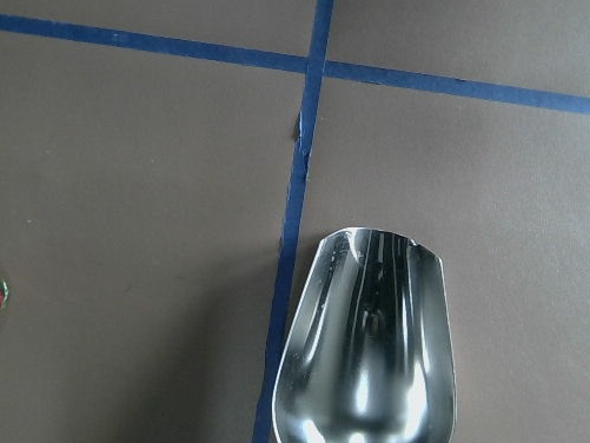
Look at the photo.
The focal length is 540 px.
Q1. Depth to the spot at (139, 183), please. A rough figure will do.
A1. 33 cm

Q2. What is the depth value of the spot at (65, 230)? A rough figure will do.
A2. 33 cm

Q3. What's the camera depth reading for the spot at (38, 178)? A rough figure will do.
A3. 33 cm

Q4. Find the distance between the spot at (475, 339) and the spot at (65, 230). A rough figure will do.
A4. 26 cm

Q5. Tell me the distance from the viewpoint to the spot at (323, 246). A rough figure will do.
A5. 31 cm

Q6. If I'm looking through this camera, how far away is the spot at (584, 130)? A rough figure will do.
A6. 34 cm

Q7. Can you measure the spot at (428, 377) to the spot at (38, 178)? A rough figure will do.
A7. 26 cm

